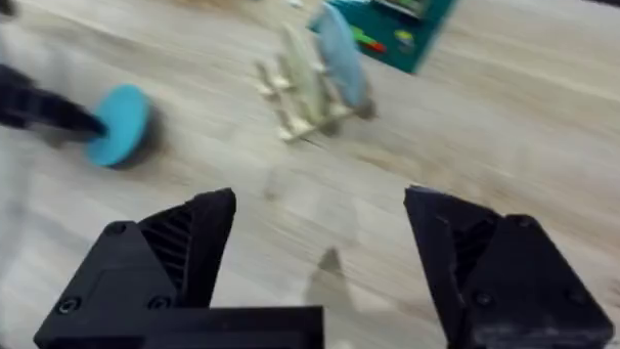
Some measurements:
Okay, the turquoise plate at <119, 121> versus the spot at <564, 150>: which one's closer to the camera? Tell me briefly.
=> I'd say the spot at <564, 150>.
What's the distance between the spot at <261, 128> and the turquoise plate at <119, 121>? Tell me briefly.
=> approx 19.1cm
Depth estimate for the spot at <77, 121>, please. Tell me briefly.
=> Somewhere near 47.2cm.
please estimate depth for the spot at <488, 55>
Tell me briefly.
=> About 47.4cm.
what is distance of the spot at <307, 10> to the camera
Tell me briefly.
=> The camera is 53.6cm from the spot at <307, 10>.
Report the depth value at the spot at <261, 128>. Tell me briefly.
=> The camera is 49.0cm from the spot at <261, 128>.
